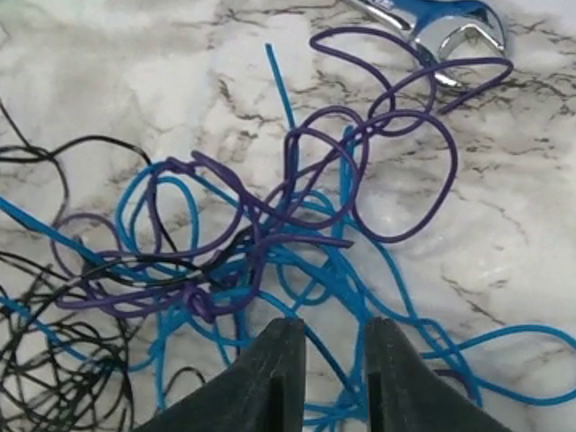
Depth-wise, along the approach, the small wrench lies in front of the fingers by 10.4 centimetres.
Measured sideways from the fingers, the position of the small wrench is 3.2 centimetres to the right.
